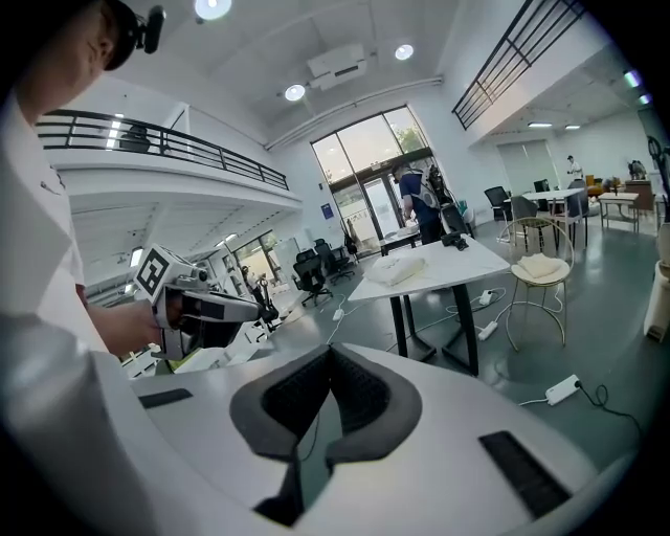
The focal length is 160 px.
How far apart are the surface at [329, 262] and the surface at [453, 280] in real space, point to point? Answer in a sentence. -> In the real scene, the surface at [329, 262] and the surface at [453, 280] are separated by 347 cm, point to point.
I wonder if the surface at [270, 227] is further away from the camera than the surface at [453, 280]. Yes or no? -> yes
Give an estimate of the distance between the surface at [202, 216] and the surface at [362, 134]. Answer in a sentence. -> The actual distance between the surface at [202, 216] and the surface at [362, 134] is close to 536 cm.
what is distance of the surface at [331, 172] to the camera
Answer in a sentence. -> Along the camera's viewing axis, the surface at [331, 172] is 487 cm out.
